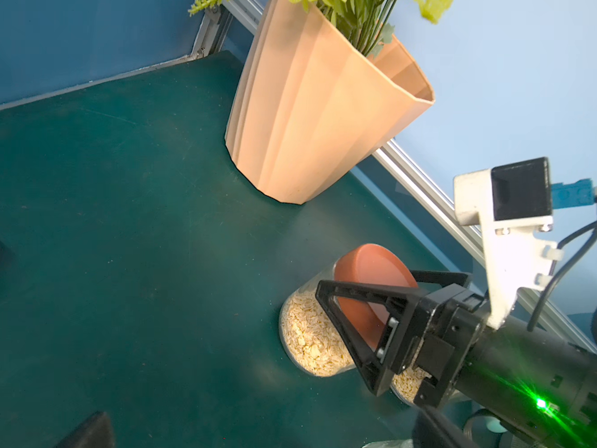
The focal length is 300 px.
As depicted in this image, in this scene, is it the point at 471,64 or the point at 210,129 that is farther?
the point at 471,64

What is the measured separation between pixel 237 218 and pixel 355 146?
0.14 metres

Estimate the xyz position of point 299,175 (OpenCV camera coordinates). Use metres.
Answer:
(-0.002, -0.049, 0.341)

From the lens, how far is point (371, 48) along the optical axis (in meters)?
0.28

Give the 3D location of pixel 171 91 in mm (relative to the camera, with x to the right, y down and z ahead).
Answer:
(-163, -155, 372)

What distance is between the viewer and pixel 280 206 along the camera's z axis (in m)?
0.38

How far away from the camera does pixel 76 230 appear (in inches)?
8.55

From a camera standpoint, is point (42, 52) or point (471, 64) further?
point (471, 64)

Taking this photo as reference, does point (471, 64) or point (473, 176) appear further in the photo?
point (471, 64)

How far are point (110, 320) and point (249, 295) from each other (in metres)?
0.12

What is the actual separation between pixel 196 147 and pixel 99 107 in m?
0.10

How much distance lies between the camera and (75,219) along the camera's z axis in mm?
221

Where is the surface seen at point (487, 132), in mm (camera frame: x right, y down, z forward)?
(263, -119, 471)

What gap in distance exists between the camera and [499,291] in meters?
0.18

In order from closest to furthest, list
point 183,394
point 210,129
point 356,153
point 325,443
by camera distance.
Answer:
point 183,394 < point 325,443 < point 356,153 < point 210,129

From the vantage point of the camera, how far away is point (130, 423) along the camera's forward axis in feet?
0.58

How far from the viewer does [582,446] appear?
0.15 m

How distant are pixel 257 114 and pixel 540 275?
250 millimetres

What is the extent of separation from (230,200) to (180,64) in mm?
217

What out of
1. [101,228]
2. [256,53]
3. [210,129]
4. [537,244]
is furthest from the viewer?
[210,129]

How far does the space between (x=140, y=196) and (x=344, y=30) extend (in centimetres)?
23.3

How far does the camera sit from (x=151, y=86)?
1.158ft

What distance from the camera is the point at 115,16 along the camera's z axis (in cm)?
32.0
